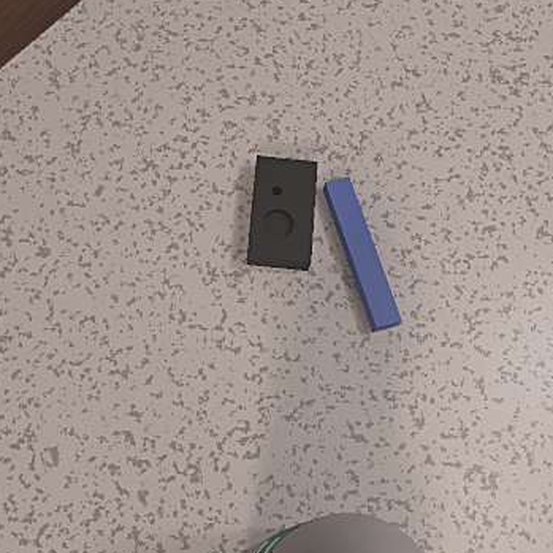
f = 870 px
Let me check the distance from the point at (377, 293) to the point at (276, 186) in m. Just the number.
0.087
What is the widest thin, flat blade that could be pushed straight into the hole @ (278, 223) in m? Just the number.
0.018
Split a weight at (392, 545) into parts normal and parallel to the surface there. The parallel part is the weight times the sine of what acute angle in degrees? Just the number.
62
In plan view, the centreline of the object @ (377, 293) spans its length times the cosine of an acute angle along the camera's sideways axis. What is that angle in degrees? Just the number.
73
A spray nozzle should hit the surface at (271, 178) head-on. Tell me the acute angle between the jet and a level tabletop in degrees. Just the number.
89
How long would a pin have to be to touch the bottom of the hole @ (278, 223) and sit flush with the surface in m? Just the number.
0.005
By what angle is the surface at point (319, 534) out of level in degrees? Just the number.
62
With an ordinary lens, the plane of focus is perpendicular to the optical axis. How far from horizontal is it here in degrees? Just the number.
19
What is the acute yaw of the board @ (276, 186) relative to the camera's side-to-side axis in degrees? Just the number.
86
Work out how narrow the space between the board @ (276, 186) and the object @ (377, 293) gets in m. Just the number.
0.006
